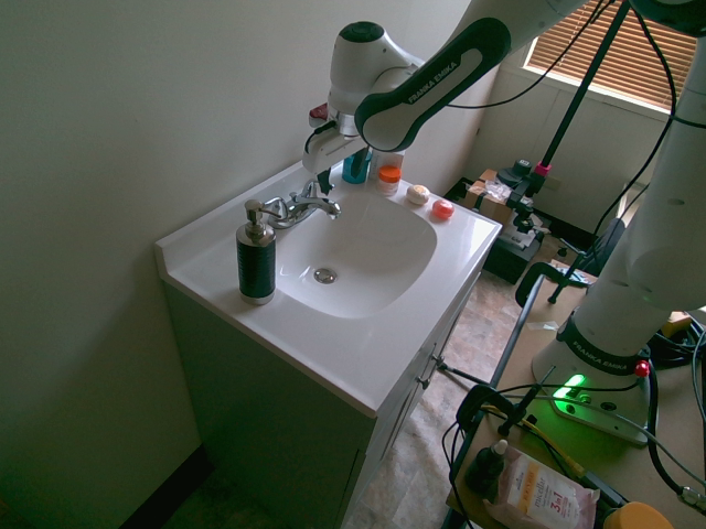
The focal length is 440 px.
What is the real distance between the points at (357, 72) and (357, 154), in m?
0.25
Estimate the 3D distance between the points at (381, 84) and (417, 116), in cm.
9.3
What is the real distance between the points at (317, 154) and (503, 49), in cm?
36.6
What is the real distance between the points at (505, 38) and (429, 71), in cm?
10.0
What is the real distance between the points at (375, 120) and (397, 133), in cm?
3.9
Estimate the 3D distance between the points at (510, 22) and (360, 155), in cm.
43.7
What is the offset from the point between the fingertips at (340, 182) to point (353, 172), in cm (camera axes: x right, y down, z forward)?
2.9, -2.5, 1.2
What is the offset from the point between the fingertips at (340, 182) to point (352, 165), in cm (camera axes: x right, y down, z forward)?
2.7, -3.7, 0.2
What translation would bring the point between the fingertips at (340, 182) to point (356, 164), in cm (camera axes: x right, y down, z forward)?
3.7, -3.6, -1.3
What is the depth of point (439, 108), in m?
0.62
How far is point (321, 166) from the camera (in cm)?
84.1
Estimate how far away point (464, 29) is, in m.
0.55
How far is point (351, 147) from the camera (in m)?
0.87
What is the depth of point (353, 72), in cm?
69.9
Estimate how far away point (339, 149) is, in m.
0.84
